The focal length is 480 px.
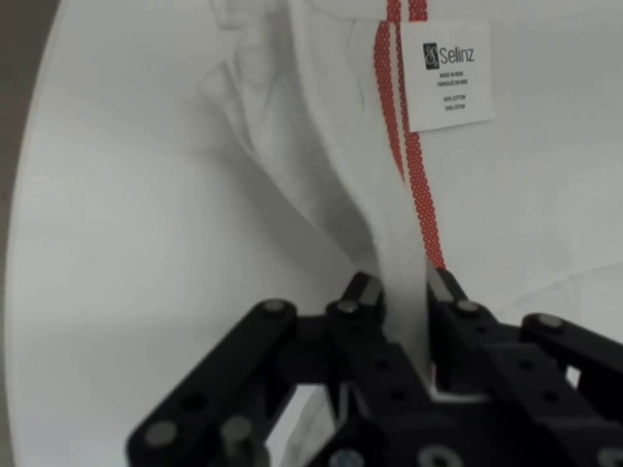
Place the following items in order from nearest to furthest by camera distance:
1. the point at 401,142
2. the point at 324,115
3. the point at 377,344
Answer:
the point at 377,344 < the point at 324,115 < the point at 401,142

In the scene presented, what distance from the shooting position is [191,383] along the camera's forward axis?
9.9cm

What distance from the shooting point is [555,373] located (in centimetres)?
9.6

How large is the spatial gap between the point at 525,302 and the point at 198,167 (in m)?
0.18

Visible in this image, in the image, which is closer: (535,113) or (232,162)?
(232,162)

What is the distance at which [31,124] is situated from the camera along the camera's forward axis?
0.18 m

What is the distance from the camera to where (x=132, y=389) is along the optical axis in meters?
0.21

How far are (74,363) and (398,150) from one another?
0.559ft

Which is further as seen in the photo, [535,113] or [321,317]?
[535,113]

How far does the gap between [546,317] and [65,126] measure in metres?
0.18

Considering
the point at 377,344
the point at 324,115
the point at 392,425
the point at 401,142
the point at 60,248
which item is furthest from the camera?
the point at 401,142

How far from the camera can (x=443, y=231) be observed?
22.8 cm

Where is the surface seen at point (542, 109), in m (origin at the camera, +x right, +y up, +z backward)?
(0.110, 0.059, -0.226)

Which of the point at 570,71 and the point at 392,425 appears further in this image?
the point at 570,71

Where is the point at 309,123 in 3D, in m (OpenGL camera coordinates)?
(-0.001, 0.034, -0.146)

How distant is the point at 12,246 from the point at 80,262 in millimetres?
26

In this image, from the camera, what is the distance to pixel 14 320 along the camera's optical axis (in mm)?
197

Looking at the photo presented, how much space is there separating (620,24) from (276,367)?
23.4 cm

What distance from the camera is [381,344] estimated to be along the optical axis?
10.7cm

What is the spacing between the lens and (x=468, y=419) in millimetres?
91

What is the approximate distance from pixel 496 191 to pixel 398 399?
167mm

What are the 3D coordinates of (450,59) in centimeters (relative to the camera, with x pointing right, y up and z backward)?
(6.2, 7.8, -21.3)

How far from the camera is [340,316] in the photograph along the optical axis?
123mm
